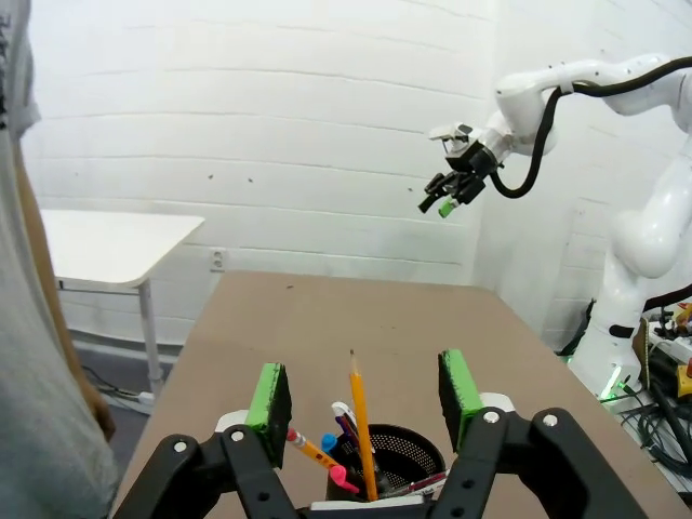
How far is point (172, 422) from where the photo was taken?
36.9cm

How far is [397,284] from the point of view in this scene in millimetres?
812

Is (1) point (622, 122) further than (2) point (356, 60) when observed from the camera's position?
Yes

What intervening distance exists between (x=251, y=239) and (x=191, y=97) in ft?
2.22

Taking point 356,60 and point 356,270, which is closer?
point 356,60

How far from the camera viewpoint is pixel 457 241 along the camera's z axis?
1.77 metres

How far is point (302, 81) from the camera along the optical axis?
4.866ft

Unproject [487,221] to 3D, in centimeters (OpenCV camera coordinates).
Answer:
(64.9, -20.0, 171.4)

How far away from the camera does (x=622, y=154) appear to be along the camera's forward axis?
1.66 m

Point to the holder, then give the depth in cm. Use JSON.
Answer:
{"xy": [406, 453], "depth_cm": 27.4}

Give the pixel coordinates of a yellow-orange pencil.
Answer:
[361,426]

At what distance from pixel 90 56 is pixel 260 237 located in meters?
1.19

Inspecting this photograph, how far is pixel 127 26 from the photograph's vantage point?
4.263 feet

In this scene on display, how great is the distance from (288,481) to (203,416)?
125 mm

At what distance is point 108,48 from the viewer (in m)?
1.32

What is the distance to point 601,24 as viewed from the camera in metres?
1.45

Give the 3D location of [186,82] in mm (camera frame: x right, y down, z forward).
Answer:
(-666, -763, 1429)

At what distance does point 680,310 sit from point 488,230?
0.98 m
